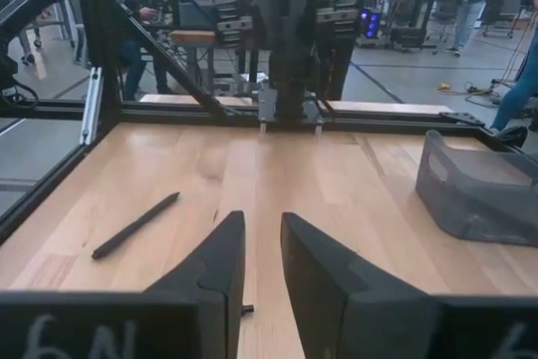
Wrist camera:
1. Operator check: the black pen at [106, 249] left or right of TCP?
Left
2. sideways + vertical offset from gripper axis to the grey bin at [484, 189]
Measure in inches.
Right 10.0 in; down 2.9 in
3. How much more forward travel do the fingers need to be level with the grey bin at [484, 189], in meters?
Approximately 0.217 m
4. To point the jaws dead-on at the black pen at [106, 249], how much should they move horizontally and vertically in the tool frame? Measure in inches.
Left 5.8 in; down 5.4 in
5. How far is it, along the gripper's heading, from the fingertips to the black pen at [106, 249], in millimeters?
Approximately 200 mm
